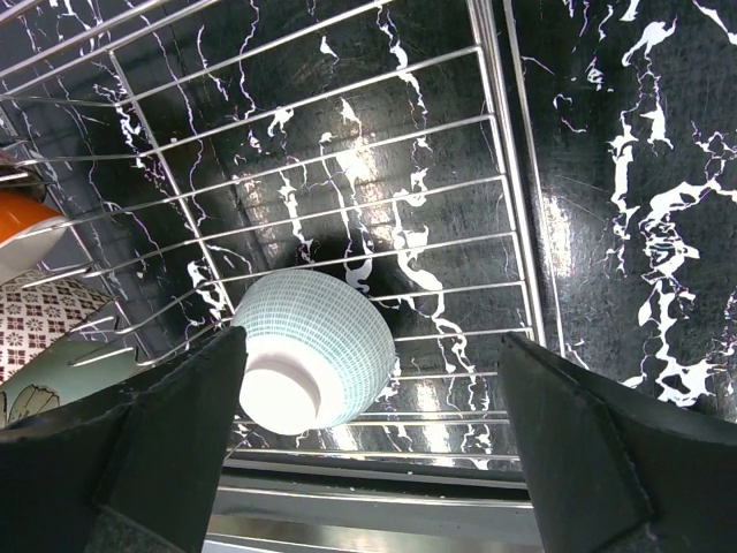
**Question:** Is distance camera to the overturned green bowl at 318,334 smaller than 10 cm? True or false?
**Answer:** False

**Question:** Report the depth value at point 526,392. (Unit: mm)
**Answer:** I'd estimate 120 mm.

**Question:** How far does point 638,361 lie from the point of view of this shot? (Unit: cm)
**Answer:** 27.4 cm.

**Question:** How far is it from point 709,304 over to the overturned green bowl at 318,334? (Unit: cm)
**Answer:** They're about 21.8 cm apart.

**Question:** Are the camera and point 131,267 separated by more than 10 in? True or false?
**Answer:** True

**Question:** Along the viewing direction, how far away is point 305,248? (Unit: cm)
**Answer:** Depth: 30.5 cm.

